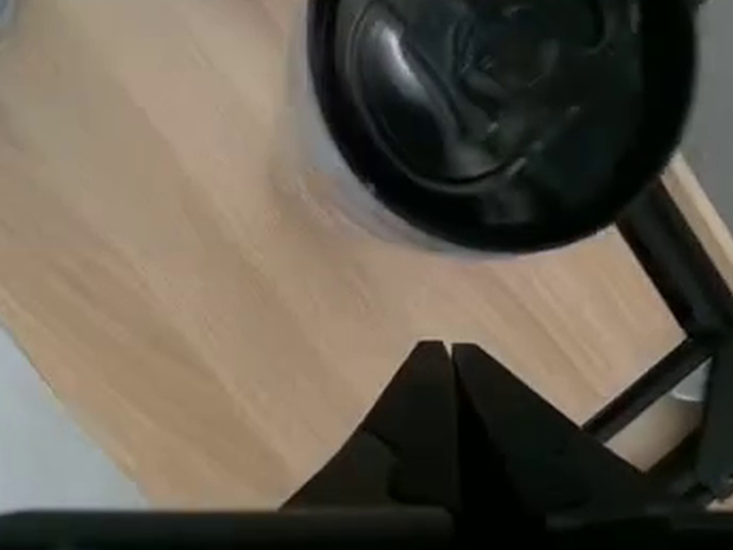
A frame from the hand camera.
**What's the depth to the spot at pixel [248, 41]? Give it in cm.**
I'd estimate 23.0 cm.

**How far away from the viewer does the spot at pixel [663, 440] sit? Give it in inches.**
The camera is 11.1 in from the spot at pixel [663, 440].

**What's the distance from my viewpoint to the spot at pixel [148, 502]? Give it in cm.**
Depth: 24.2 cm.

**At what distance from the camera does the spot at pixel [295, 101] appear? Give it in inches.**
Its depth is about 9.2 in.

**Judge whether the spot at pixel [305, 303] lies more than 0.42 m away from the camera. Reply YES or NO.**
NO

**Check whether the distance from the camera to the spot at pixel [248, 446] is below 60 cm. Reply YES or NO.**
YES

